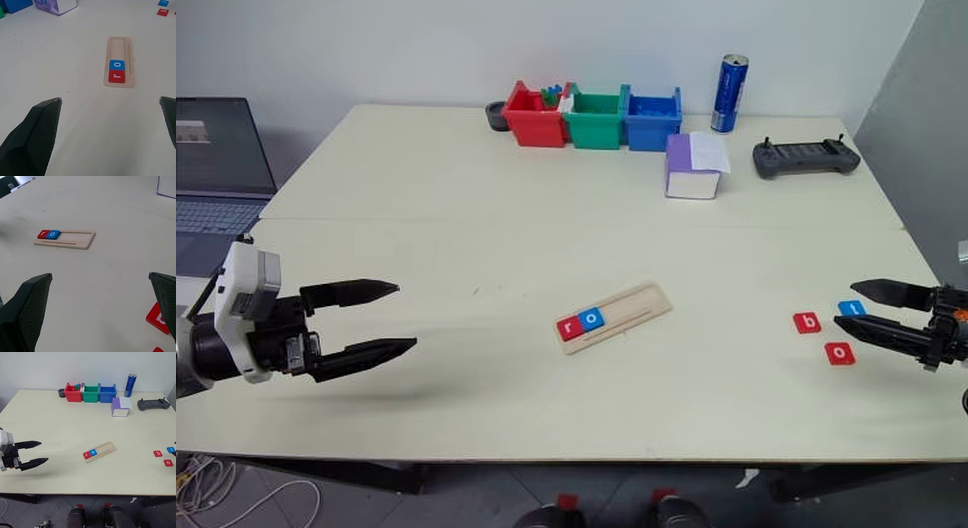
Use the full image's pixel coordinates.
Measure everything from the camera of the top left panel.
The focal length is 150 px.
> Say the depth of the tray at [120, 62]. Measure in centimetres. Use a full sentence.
Looking through the camera, the tray at [120, 62] is about 29.9 centimetres away.
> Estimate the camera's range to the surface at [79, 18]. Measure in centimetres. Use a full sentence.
The surface at [79, 18] appears at a camera distance of 45.8 centimetres.
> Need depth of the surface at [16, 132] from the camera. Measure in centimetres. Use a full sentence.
In camera coordinates, the surface at [16, 132] has a depth of 6.6 centimetres.
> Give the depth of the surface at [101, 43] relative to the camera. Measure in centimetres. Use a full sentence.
The estimated depth of the surface at [101, 43] from the camera is 36.4 centimetres.
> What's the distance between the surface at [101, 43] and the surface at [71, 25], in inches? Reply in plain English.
Straight-line distance, the surface at [101, 43] to the surface at [71, 25]: 5.2 inches.
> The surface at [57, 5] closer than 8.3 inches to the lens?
no
